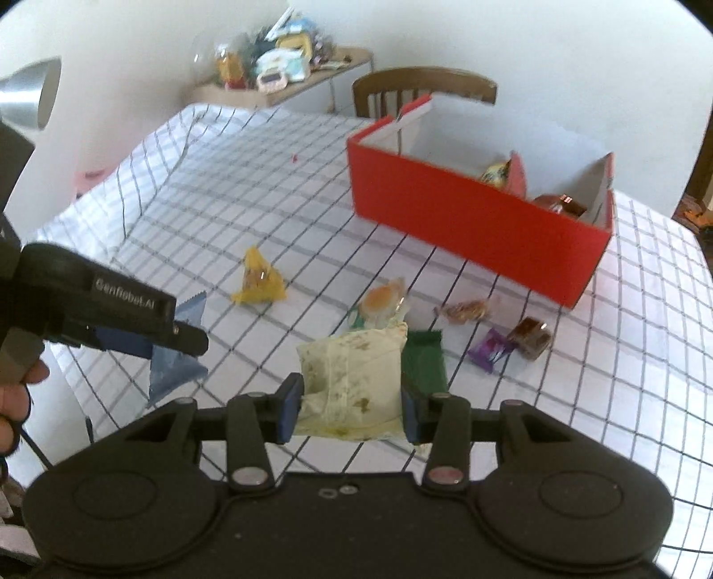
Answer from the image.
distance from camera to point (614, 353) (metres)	0.25
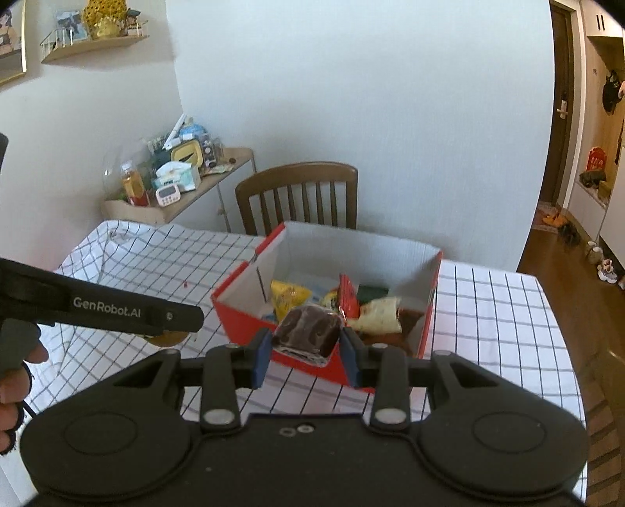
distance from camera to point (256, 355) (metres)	0.10
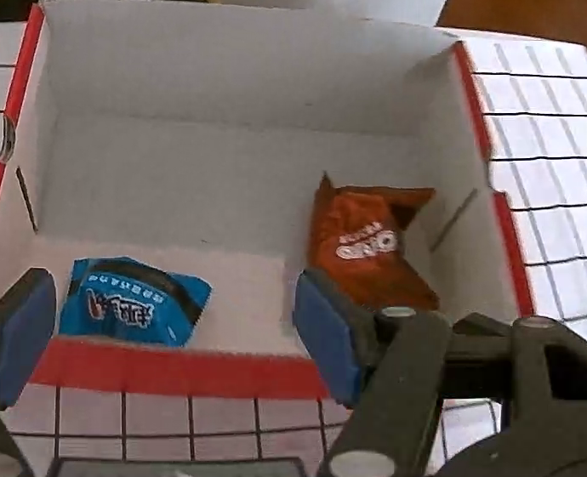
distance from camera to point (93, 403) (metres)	0.34
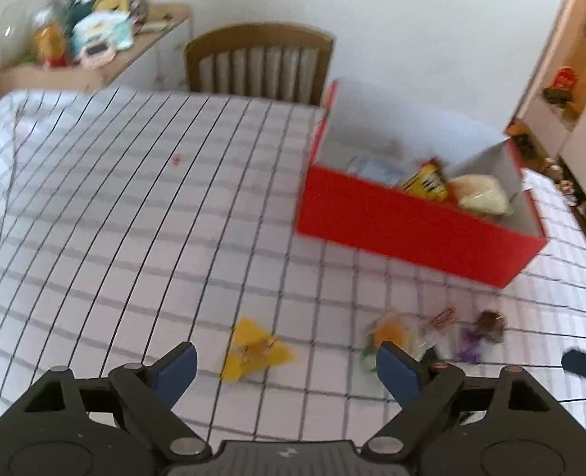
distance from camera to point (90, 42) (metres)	0.59
